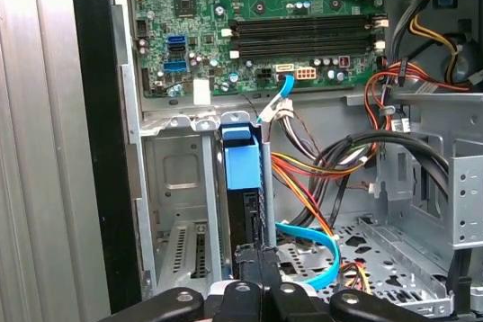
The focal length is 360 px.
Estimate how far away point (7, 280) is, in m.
0.372
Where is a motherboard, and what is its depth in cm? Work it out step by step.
Position in the image: (249, 0)
Endpoints: (135, 5), (383, 5)
Span in the image = 383 − 135 = 248 px
True span ≈ 24.2 cm
Depth = focal length × true span / span in the image = 360 × 24.2 / 248 = 35.1 cm
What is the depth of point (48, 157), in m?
0.364
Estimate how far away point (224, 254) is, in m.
0.233
